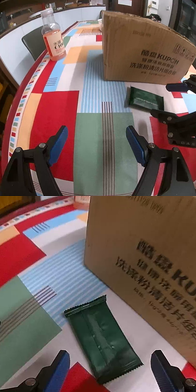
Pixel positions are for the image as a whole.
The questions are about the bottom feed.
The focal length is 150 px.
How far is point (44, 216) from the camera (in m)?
0.256
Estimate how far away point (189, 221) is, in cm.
7.1
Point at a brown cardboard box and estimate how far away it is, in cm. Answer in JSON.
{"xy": [192, 266], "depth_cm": 9.1}
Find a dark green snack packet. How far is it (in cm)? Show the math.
Pixel: (103, 338)
Opposite edges: (86, 303), (121, 376)
Apparent span = √((121 - 86)² + (376 - 303)²) = 81 px
Real span ≈ 9.0 cm
Distance = focal length × real span / apparent span = 150 × 9.0 / 81 = 16.7 cm
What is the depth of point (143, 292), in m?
0.150
